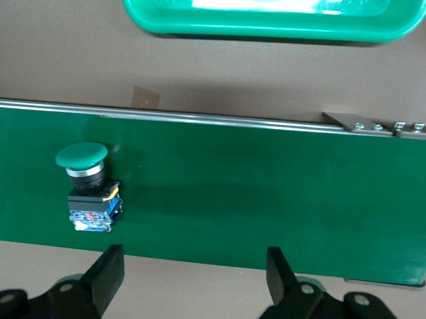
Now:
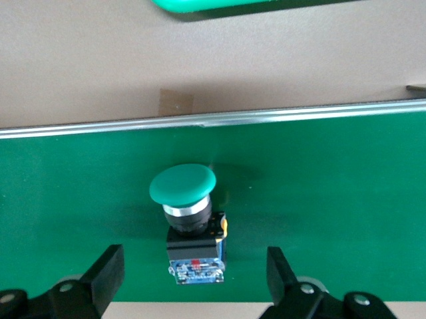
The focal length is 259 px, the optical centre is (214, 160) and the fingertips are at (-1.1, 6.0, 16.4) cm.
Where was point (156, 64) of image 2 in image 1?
[133, 66]
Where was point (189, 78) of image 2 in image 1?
[158, 81]
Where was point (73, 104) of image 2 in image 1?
[62, 86]
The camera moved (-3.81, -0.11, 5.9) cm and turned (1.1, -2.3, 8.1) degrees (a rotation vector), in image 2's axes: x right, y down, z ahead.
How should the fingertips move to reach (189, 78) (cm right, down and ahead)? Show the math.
Same point in image 1: (158, 81)
Lens distortion: small
With the camera's turn undone = (158, 81) rotated by (-1.1, 2.3, -8.1) degrees = (159, 95)
Disparity in x = 159 − 189 = -30 px
Pixels from centre = 159 − 214 = -55 px
Depth = (focal length × move right − pixels from centre × move ahead) ÷ disparity = (259 × (-3.81) − (-55) × 5.9) ÷ (-30) = (-986.79 − (-324.5)) ÷ (-30) = -662.29 ÷ (-30) = 22.1 cm
Right of the camera = (x − centre x) × depth ÷ focal length = (189 − 214) × 22.1 ÷ 259 = -2.1 cm
Down from the camera = (y − centre y) × depth ÷ focal length = (78 − 160) × 22.1 ÷ 259 = -7.0 cm
From the fingertips = (right, down, depth) − fingertips = (-2.1, -7.0, 22.1) − (-1.1, 6.0, 16.4) = (-1.0, -13.0, 5.7) cm
Between the fingers? no
